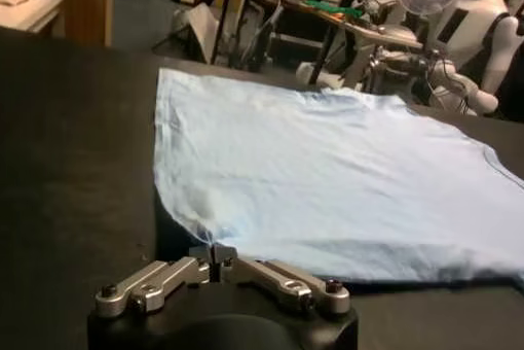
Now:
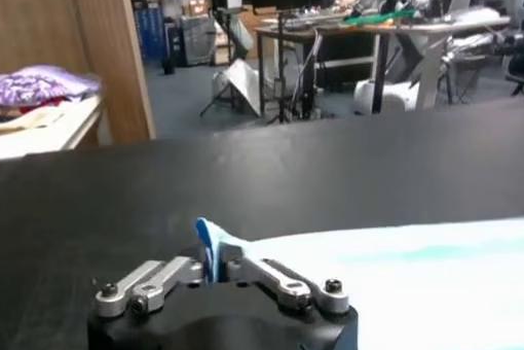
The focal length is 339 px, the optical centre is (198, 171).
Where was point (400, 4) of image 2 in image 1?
[356, 2]
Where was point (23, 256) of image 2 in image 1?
[4, 99]
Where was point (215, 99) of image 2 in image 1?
[171, 36]
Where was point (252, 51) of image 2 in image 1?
[218, 0]
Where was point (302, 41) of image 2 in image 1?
[264, 6]
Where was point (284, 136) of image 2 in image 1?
[218, 75]
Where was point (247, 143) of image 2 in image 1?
[189, 72]
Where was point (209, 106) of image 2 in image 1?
[163, 42]
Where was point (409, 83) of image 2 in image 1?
[339, 76]
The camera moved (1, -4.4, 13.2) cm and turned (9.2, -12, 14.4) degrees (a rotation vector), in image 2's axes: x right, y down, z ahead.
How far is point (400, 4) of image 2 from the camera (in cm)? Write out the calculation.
In image 1: (356, 2)
Lens distortion: small
With the camera's turn undone = (356, 2) rotated by (-9.2, 12, -14.4) degrees = (391, 8)
Disparity in x = 391 - 400 = -9 px, too small to triangulate
Depth by eye ≈ 236.9 cm
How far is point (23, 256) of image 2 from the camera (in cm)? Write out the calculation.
In image 1: (4, 99)
Lens distortion: small
With the camera's turn undone = (4, 99) rotated by (-9.2, 12, -14.4) degrees = (86, 195)
Disparity in x = 86 - 23 = 63 px
Pixels from centre = 86 - 198 = -112 px
Depth = (focal length · move right - pixels from centre · move ahead) / disparity = (339 · 1 - (-112) · 13.2) / 63 = (339 - (-1478.4)) / 63 = 1817.4 / 63 = 28.8 cm
